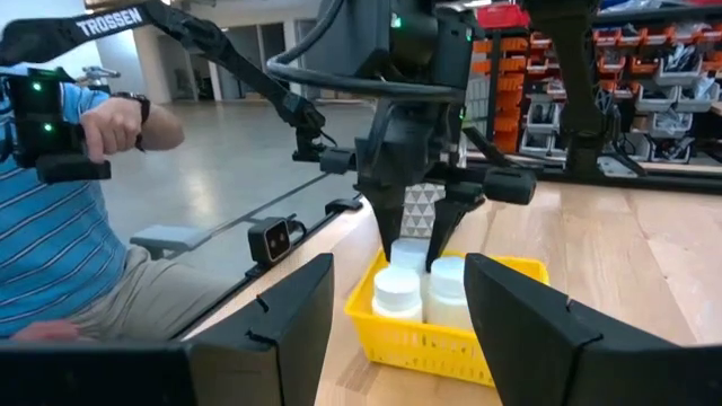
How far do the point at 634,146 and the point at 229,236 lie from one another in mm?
2275

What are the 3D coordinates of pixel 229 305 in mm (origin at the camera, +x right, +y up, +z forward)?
(-138, -104, 380)

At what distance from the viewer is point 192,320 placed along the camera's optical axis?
1.171ft

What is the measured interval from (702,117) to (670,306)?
202.5 centimetres

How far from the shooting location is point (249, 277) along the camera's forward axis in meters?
0.428

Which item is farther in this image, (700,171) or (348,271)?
(700,171)

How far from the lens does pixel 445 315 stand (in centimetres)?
27.6

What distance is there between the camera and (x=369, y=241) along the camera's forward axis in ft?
1.644

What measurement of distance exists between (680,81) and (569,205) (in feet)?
5.696

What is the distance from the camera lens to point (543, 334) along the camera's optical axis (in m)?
0.067

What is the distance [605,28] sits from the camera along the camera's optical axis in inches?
71.95

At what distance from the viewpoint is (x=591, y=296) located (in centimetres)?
36.3

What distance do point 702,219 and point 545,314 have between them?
621 mm

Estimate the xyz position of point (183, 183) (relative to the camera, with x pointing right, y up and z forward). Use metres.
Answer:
(-1.504, 0.182, 3.065)

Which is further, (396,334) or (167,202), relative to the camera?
(167,202)

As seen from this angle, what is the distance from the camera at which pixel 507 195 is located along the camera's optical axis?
0.880 ft

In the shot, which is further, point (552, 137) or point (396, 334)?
point (552, 137)
